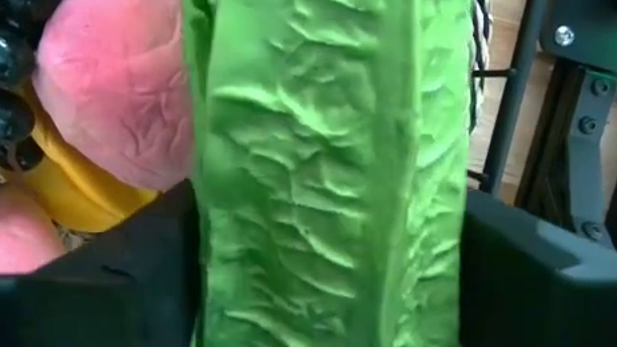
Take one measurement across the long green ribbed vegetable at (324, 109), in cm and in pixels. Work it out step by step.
Physical size: about 4.5 cm
Opposite edges: (194, 109), (470, 109)
Size in the image = 470 - 194 = 276 px
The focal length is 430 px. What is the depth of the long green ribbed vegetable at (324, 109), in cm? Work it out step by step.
Depth = focal length * physical size / size in the image = 430 * 4.5 / 276 = 7.0 cm
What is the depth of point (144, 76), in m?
0.123
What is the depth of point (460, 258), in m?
0.079
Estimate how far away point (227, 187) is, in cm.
7.0
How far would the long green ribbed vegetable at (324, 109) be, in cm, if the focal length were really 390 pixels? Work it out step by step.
Depth = focal length * physical size / size in the image = 390 * 4.5 / 276 = 6.4 cm
